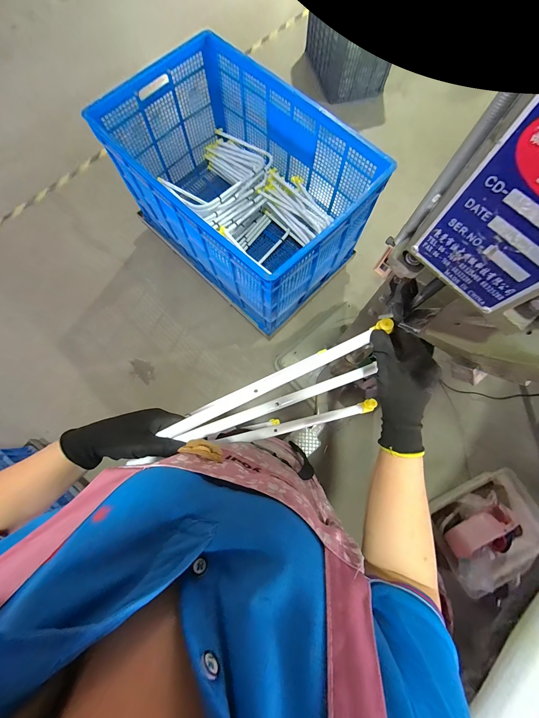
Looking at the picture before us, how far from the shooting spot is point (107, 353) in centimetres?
149.2

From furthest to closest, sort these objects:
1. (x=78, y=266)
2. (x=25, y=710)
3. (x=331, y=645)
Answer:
1. (x=78, y=266)
2. (x=331, y=645)
3. (x=25, y=710)

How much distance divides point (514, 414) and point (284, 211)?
165.3 centimetres

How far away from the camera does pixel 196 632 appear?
0.15m

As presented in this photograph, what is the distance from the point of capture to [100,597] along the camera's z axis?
0.15 metres

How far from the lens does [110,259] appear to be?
67.85 inches

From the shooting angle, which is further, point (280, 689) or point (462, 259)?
point (462, 259)

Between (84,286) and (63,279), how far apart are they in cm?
10.8

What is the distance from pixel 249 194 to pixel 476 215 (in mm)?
1395

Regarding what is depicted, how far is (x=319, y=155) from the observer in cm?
119.7

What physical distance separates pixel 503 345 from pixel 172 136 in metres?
1.69

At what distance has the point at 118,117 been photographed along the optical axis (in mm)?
1070

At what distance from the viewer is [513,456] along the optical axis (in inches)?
58.37

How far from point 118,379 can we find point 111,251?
2.781 ft

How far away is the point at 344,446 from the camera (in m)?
1.29

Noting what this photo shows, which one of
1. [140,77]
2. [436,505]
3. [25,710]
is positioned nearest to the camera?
[25,710]

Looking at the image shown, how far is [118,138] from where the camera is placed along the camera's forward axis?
44.27 inches

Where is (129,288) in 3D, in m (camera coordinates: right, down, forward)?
(-0.790, -0.396, 1.524)

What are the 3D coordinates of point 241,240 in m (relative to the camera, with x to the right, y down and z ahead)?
(-0.152, -0.648, 1.479)

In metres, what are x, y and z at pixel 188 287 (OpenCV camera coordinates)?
(-0.447, -0.396, 1.494)

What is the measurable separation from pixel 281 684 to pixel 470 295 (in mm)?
254

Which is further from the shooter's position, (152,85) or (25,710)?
(152,85)

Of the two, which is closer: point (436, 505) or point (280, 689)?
point (280, 689)
